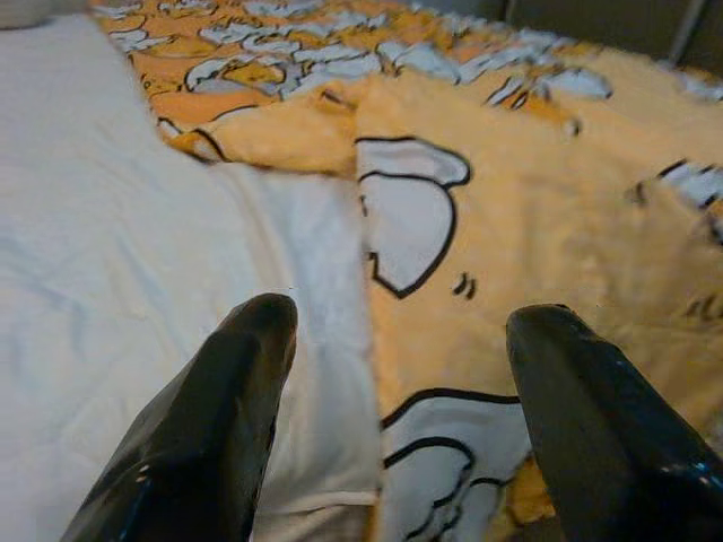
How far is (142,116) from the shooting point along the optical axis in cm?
54.6

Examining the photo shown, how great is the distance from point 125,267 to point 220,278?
7.3 centimetres

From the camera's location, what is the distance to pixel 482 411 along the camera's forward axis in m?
0.33

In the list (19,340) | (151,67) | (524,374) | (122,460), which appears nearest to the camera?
(122,460)

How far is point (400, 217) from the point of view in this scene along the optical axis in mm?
356

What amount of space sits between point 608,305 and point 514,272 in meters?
0.11

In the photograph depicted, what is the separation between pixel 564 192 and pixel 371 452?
27.1 cm

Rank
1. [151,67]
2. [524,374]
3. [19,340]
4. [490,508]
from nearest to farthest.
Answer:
1. [524,374]
2. [19,340]
3. [490,508]
4. [151,67]

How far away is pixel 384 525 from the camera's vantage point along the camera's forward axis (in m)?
0.29

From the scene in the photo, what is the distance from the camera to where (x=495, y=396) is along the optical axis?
0.33 meters

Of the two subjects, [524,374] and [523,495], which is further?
[523,495]

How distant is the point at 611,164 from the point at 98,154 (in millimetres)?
511

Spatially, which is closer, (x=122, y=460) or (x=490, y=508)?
(x=122, y=460)

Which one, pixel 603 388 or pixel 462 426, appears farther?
pixel 462 426

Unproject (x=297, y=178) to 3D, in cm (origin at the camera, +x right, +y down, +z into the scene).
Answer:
(-6.3, -9.4, 43.8)

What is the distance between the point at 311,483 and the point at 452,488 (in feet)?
0.34

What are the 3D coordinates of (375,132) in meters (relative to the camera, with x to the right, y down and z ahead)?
(0.011, -0.128, 0.403)

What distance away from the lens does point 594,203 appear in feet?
1.30

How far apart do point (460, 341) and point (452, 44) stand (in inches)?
27.11

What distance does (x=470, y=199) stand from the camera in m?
0.37

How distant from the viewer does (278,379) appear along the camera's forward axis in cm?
9.2

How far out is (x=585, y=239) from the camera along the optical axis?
387mm

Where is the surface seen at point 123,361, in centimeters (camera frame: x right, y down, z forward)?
(-14.8, 5.3, 28.1)
